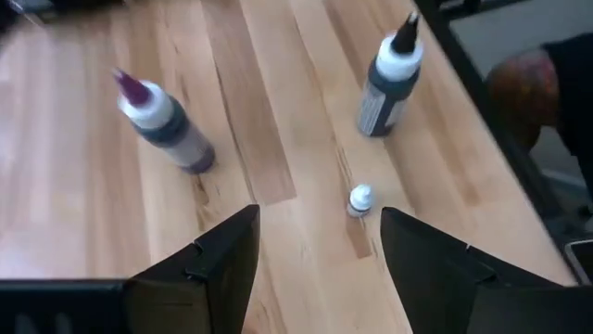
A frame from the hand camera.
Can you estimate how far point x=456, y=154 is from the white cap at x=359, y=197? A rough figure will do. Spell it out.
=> eleven centimetres
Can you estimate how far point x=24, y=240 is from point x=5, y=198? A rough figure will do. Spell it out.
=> five centimetres
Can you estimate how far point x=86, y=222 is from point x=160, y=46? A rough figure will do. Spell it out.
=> nineteen centimetres
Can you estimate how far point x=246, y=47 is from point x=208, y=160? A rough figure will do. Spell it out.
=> thirteen centimetres
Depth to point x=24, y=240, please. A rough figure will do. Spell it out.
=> twenty-six centimetres
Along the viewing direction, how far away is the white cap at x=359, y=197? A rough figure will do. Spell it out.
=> twenty-one centimetres
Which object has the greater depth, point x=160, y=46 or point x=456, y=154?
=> point x=160, y=46
